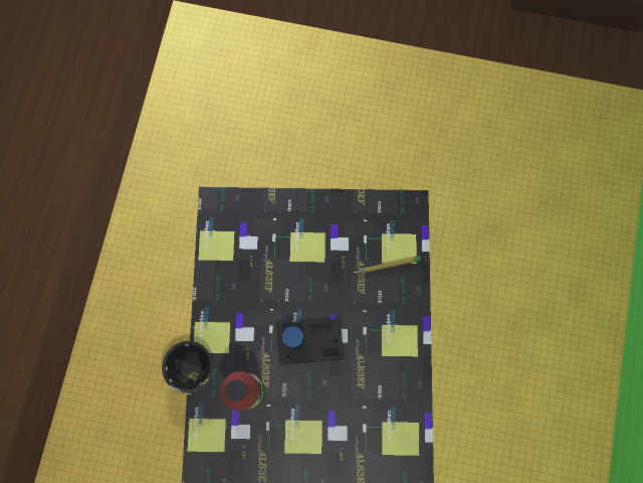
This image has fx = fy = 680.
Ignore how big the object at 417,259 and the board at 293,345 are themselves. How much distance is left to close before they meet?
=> 81 millimetres.
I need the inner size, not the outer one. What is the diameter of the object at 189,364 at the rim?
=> 73 millimetres.
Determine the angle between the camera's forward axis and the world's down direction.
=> 13 degrees.
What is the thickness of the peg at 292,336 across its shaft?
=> 33 millimetres.
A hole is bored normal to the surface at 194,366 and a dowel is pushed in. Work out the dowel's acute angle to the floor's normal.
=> 0 degrees.
